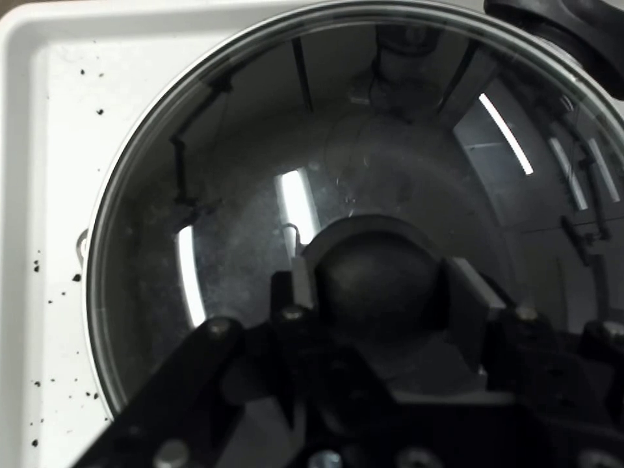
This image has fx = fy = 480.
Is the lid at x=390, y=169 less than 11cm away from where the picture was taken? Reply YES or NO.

NO.

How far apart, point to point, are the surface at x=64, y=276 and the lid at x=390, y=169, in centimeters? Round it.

24cm.

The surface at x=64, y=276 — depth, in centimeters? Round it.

32cm.

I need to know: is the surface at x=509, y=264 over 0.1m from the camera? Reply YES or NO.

YES.

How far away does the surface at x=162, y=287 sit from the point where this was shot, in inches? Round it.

8in.

